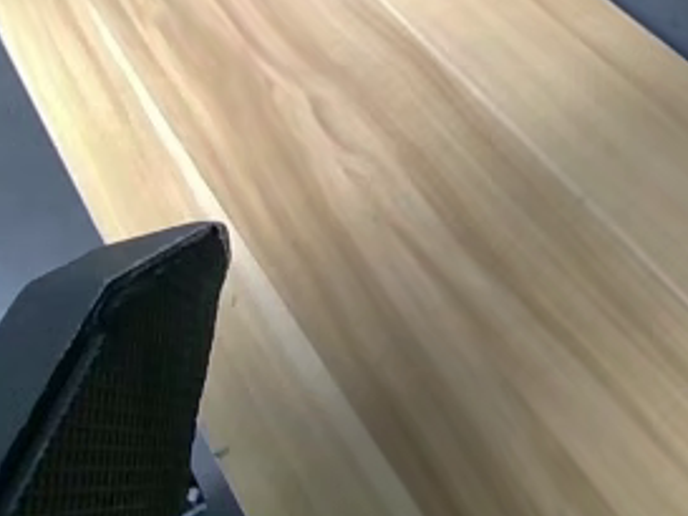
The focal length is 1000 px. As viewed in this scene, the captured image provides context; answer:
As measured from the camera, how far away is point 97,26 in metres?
0.60

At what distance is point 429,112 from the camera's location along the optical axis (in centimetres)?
50.2

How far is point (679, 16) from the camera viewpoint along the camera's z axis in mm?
486

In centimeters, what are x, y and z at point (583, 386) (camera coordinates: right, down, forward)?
(9.5, 5.1, 39.0)

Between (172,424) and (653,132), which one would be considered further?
(653,132)

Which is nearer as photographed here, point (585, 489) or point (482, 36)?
point (585, 489)

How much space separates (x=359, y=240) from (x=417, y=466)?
0.383 ft

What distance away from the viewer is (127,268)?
0.281 feet

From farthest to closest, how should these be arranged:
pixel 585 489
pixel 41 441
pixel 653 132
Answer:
pixel 653 132
pixel 585 489
pixel 41 441

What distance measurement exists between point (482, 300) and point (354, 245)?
6.8 cm

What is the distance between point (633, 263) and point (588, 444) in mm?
88

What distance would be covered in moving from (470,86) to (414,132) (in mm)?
41

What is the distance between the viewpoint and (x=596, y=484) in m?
0.37

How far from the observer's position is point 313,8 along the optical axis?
1.883 ft

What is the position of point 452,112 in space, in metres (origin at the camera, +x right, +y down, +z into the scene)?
(0.056, -0.074, 0.499)

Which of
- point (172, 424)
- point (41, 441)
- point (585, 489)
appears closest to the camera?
point (41, 441)

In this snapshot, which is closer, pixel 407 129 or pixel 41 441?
pixel 41 441

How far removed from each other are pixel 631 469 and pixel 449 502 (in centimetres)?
6.9

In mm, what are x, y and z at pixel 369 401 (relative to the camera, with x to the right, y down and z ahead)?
(11, 57, 407)

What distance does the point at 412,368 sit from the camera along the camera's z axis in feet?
1.35

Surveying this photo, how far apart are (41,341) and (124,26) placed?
21.61 inches

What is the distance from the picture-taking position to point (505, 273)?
432 millimetres

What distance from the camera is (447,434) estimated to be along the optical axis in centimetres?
39.1
